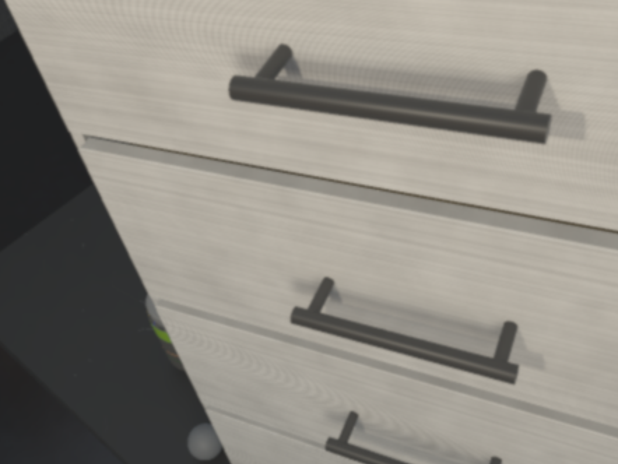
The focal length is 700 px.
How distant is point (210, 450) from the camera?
2.546 ft

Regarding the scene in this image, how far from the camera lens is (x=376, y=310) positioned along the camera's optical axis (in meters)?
0.43

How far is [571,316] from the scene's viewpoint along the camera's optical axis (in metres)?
0.36

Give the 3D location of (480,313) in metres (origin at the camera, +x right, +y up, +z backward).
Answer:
(0.095, -0.045, -0.391)

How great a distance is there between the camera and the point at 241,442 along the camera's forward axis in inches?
26.99

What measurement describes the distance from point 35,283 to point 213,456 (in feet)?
1.41

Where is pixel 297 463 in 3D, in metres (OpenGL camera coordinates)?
(-0.012, -0.220, -0.665)

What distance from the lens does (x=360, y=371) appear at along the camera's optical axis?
19.30 inches

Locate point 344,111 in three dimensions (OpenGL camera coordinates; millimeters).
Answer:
(14, 47, -276)

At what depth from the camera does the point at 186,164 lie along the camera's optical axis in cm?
40.8

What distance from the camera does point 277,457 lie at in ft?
2.21

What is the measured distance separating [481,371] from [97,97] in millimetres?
257

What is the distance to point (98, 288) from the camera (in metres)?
1.01

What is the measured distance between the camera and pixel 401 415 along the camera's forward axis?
1.680 feet
